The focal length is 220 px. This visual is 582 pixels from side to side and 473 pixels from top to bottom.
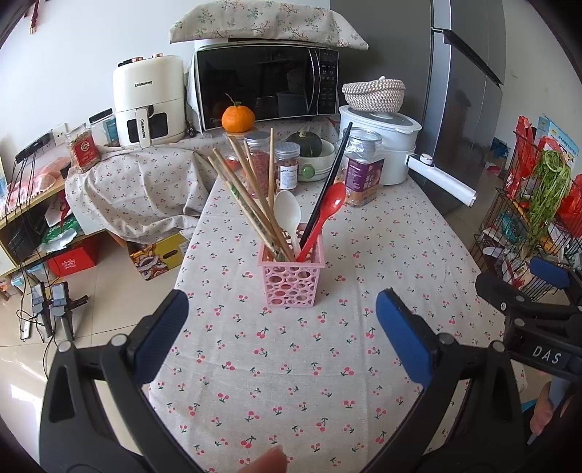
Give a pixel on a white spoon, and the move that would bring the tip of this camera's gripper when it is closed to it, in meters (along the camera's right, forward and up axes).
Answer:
(287, 211), offset (0.008, 0.156, 0.057)

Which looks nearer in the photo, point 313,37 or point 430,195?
point 313,37

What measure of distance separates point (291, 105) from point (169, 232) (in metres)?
0.572

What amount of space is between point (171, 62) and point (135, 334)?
700 mm

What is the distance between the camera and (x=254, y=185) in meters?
0.262

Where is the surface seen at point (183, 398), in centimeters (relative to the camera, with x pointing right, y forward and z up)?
(-12.0, 19.6, -20.9)

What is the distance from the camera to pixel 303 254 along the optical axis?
0.943 feet

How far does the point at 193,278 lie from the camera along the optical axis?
0.348 metres

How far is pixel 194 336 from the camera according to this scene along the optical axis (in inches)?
10.63

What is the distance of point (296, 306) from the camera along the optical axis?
0.311 meters

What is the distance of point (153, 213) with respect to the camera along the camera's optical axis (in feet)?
2.054

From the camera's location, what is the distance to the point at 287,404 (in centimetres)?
20.3

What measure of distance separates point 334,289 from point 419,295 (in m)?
0.150

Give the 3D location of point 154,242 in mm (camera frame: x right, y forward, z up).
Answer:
(-426, 665, -47)

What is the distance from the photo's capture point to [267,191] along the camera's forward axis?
51.0 cm

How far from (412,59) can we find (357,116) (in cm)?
36.3

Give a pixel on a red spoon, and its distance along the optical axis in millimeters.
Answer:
(325, 215), 278 millimeters

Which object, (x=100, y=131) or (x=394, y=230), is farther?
(x=100, y=131)

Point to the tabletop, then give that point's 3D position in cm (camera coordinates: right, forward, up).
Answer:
(382, 255), at (18.7, 38.4, -4.9)

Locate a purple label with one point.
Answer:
(363, 171)

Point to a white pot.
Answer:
(382, 146)

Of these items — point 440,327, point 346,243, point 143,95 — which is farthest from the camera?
point 143,95

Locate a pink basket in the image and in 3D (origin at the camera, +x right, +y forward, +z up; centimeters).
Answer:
[291, 278], at (1.2, 27.0, -6.2)
